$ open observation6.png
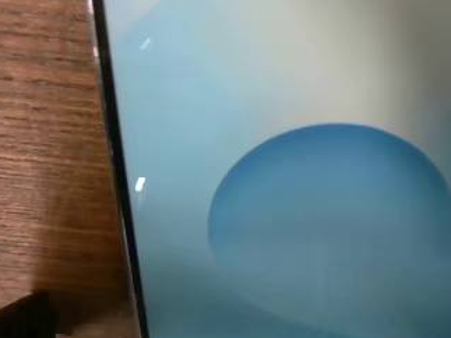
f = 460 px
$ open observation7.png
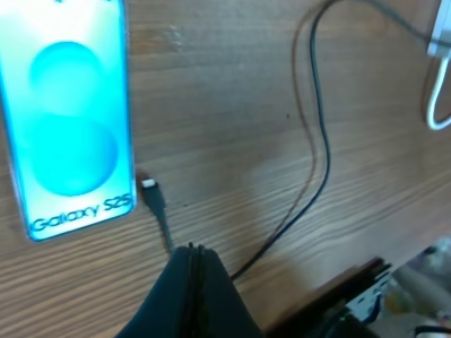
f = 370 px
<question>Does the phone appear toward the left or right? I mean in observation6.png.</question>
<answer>Right.</answer>
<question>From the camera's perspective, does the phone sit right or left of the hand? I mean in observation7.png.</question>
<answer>Left.</answer>
